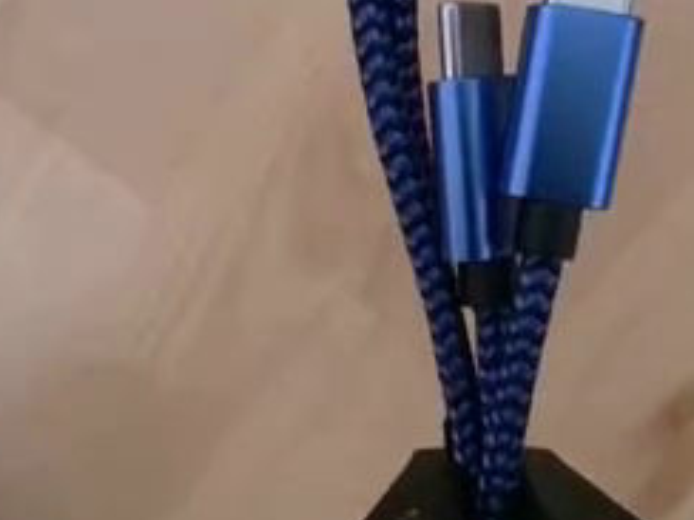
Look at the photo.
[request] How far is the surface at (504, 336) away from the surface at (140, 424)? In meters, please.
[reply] About 0.173m
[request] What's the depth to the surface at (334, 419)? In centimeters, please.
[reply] About 25.0cm
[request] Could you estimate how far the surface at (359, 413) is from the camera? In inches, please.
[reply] About 9.8in
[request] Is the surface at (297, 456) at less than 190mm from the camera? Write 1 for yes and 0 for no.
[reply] 0
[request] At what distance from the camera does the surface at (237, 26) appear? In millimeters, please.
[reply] About 223mm
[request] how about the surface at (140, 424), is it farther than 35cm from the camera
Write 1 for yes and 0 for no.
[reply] 0
